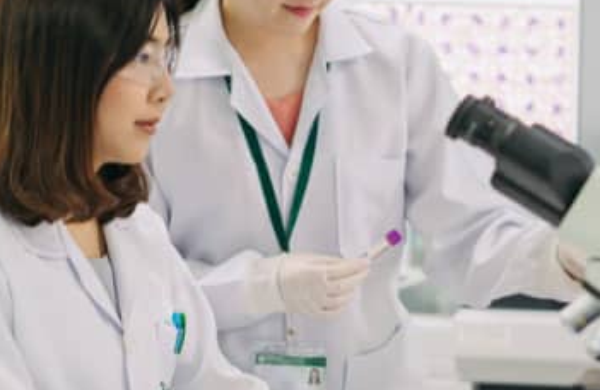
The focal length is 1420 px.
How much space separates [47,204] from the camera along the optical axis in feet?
4.34

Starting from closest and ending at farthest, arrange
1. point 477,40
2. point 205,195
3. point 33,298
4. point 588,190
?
point 588,190 → point 33,298 → point 205,195 → point 477,40

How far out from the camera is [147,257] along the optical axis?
4.88 ft

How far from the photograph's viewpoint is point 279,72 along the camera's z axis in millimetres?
1847

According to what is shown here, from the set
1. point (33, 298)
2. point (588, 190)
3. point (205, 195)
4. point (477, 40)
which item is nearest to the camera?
point (588, 190)

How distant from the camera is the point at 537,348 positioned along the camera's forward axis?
2.72 m

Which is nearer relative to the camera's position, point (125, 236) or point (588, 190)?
point (588, 190)

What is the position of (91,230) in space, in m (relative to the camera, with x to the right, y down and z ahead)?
(-0.21, 0.04, 1.46)

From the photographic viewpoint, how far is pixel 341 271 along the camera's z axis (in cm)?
164

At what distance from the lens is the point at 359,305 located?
184 cm

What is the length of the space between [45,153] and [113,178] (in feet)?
0.51

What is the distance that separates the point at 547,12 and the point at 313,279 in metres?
1.29

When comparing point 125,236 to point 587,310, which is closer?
point 587,310

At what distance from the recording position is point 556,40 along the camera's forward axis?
2.75 m

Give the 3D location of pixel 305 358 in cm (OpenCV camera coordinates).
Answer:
(1, 20, 174)

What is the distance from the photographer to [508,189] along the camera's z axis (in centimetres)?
112

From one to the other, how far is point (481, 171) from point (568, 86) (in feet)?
2.58

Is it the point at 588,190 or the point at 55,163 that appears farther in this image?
the point at 55,163

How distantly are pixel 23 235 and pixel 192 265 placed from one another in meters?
0.46

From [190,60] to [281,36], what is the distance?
122 mm

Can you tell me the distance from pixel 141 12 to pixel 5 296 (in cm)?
30

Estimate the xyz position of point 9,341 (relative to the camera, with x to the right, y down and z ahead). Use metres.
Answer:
(-0.26, 0.13, 1.26)

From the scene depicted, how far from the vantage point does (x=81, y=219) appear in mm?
1410
